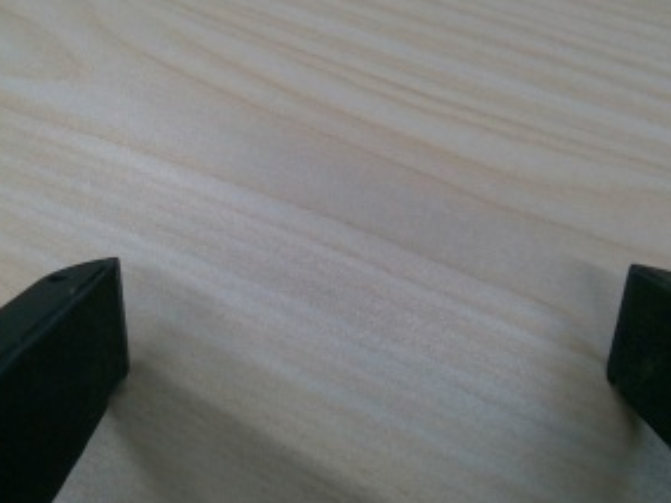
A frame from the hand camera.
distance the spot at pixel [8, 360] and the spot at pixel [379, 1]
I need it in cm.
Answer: ~13.2 cm
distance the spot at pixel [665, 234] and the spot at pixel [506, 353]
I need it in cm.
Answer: ~4.7 cm
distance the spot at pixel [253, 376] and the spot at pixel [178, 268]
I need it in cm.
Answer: ~2.8 cm
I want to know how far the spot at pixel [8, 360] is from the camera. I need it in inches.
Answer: ~2.1 in
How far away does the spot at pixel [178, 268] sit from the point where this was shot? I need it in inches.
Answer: ~4.2 in
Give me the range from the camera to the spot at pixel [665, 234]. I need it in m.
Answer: ~0.114 m
